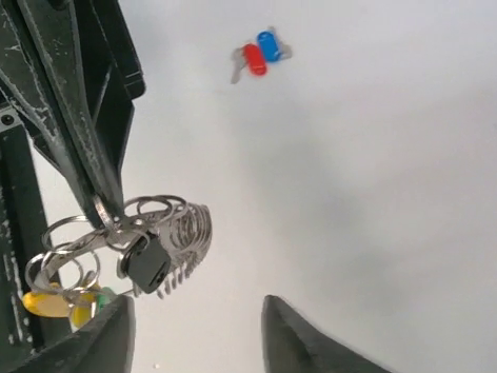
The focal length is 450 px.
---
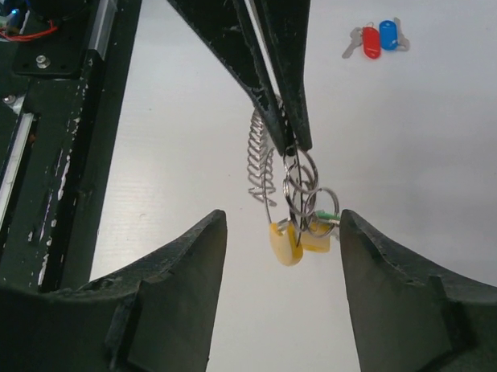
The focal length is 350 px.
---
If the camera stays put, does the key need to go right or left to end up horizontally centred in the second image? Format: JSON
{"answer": "left"}
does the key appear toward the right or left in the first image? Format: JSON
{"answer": "left"}
